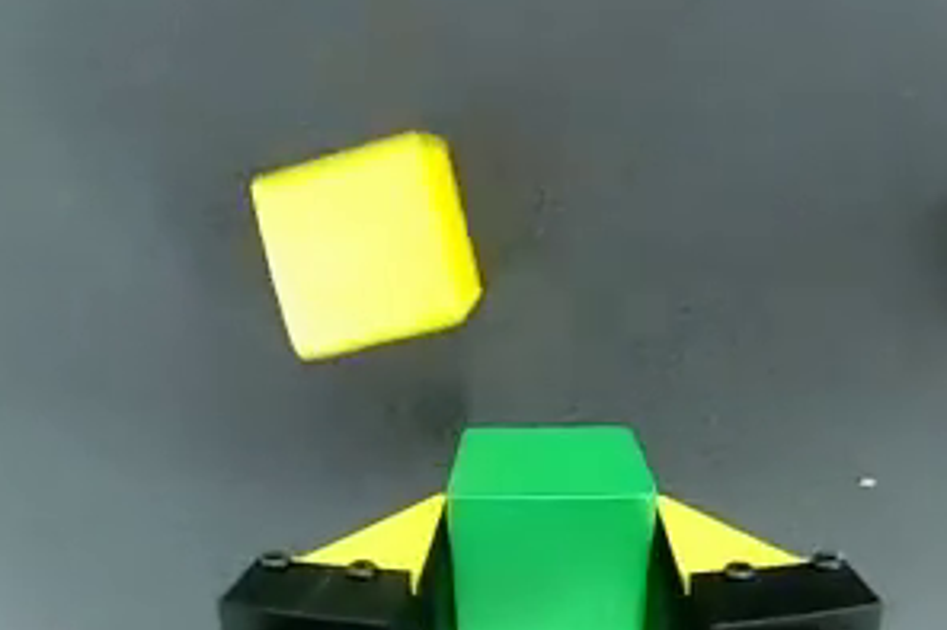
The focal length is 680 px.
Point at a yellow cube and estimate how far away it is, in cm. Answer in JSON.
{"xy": [366, 241], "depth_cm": 10.6}
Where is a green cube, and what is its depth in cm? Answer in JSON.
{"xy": [548, 510], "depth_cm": 9.6}
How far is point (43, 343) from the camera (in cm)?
13.6
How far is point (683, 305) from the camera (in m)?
0.136
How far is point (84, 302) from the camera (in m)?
0.135
